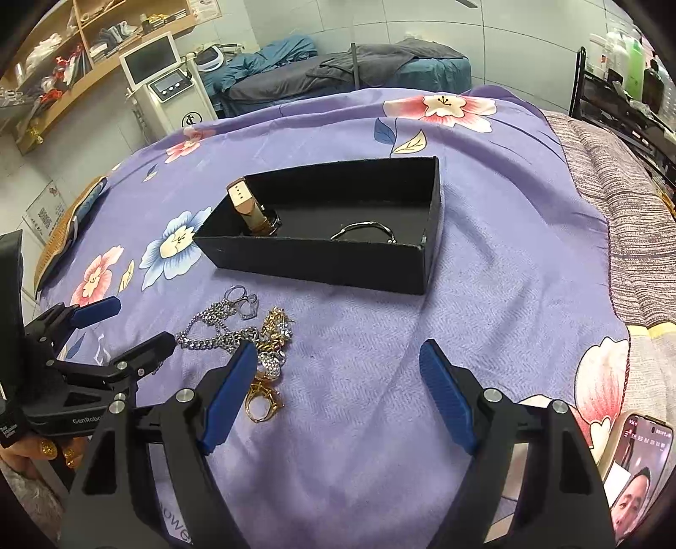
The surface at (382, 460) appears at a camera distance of 97 millimetres.
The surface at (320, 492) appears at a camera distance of 93 millimetres.
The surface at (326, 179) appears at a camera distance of 223 millimetres.
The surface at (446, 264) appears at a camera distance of 156 millimetres.
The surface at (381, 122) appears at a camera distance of 302 millimetres.
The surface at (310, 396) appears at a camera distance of 134 millimetres.
